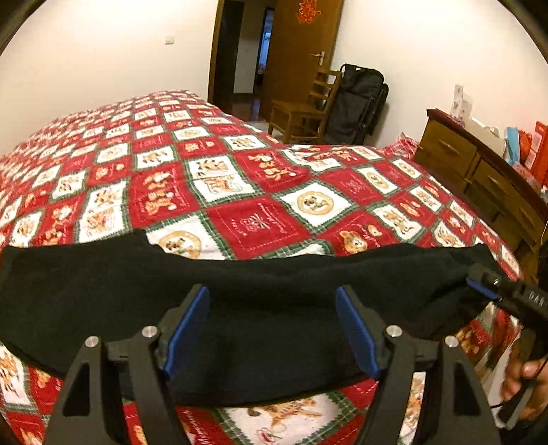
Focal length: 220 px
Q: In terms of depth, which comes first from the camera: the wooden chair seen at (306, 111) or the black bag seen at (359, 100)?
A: black bag
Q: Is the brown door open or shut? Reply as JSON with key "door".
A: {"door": "open"}
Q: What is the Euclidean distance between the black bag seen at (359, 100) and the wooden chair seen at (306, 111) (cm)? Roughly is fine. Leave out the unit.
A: 47
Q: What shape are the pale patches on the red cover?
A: roughly square
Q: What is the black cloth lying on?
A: a patchwork-patterned bedspread
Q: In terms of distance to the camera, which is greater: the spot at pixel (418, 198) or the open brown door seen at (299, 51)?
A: open brown door seen at (299, 51)
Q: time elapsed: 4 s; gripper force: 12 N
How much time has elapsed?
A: 4 s
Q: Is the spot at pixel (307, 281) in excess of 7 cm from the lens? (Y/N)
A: Y
